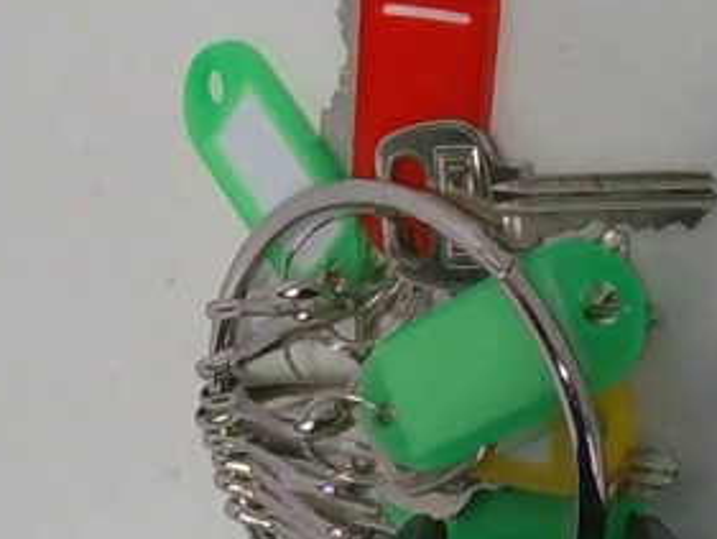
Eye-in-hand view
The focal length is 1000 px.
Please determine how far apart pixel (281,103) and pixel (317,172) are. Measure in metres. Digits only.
0.013
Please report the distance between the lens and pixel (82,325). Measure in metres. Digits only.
0.221
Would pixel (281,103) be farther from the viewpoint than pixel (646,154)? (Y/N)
Y
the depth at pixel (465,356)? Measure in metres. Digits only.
0.138
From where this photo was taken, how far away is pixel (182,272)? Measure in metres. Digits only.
0.198
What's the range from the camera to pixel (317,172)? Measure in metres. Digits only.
0.169
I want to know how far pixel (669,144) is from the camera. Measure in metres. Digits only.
0.131
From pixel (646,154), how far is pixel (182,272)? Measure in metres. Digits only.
0.097
